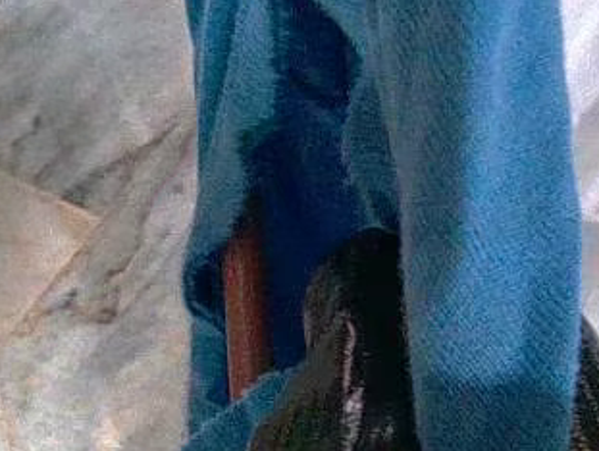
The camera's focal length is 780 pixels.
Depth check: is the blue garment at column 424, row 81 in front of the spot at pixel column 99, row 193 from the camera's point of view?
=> Yep.
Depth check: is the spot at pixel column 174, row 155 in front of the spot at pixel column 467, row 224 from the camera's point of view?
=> Nope.
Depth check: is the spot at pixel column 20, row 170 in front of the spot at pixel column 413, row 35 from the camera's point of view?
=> Nope.
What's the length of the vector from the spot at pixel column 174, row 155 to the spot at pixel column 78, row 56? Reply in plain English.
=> Looks like 0.21 m.
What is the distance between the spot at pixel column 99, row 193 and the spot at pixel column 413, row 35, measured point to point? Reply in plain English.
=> Roughly 0.91 m in a straight line.
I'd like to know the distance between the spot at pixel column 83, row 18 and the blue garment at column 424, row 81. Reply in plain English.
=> It's about 1.13 m.
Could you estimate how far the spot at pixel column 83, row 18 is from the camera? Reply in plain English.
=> Roughly 1.12 m from the viewpoint.
